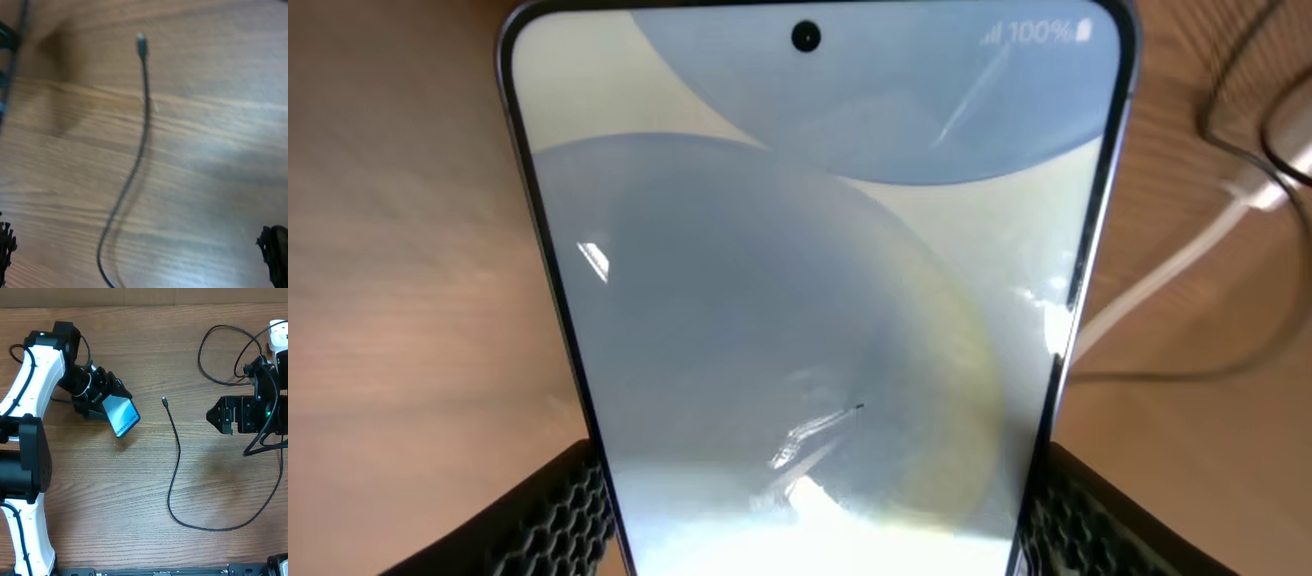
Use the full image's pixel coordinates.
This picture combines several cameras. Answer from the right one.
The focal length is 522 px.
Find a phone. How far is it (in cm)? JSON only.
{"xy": [817, 288], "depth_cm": 7.4}
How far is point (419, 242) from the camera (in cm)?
11.8
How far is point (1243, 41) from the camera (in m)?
0.25
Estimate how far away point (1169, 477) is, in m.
0.75
